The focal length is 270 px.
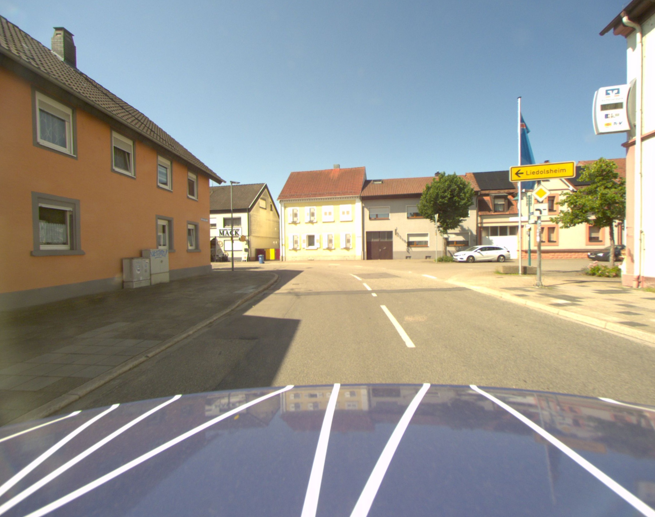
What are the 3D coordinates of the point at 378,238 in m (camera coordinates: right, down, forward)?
(5.81, -2.26, 29.27)

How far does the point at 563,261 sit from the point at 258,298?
26.4 metres

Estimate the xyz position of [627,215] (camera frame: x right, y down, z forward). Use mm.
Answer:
(9549, -1378, 7976)

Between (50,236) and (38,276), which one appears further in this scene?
(50,236)

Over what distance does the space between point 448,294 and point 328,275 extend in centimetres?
802

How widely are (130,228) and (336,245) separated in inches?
824

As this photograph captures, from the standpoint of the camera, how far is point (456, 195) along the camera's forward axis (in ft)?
73.4

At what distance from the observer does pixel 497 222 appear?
2597 centimetres

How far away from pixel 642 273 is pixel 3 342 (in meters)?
15.3

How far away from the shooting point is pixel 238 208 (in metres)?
32.4

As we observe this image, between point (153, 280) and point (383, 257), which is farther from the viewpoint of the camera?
point (383, 257)

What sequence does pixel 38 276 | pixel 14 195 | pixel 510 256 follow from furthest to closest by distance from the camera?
pixel 510 256, pixel 38 276, pixel 14 195

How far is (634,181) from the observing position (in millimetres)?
7749

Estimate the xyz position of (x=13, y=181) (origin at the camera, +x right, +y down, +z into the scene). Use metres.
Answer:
(-7.49, -1.86, 6.63)

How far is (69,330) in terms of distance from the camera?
556 centimetres

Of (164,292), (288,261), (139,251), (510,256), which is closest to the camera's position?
(164,292)

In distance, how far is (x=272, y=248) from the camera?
3323cm

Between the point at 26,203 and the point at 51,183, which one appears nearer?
the point at 26,203

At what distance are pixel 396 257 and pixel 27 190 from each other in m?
26.4

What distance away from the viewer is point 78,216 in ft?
27.1

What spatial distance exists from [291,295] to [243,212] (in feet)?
82.7

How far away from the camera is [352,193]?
29.5 m

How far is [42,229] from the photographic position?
752 cm
